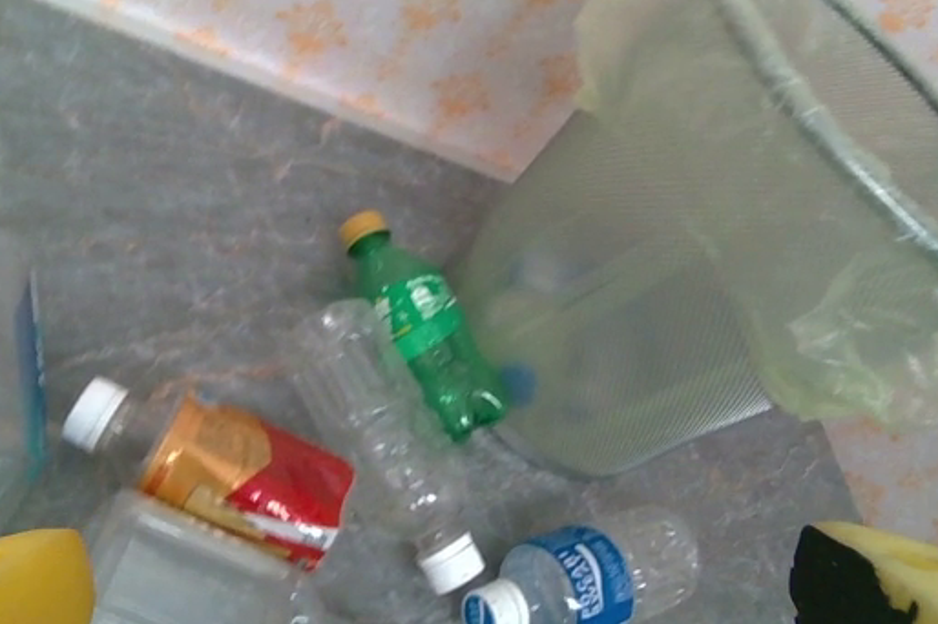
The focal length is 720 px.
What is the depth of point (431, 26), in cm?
57.6
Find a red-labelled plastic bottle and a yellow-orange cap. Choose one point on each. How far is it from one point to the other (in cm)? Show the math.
Red-labelled plastic bottle: pixel (236, 475), depth ≈ 31.8 cm
Yellow-orange cap: pixel (364, 227), depth ≈ 47.0 cm
Gap in the image plane ≈ 13.2 cm
Depth gap = 47.0 - 31.8 = 15.2 cm
Total distance = √(gap in the image plane² + depth gap²) = √(13.2² + 15.2²) = 20.1 cm
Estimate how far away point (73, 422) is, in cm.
31.4
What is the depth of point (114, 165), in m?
0.44
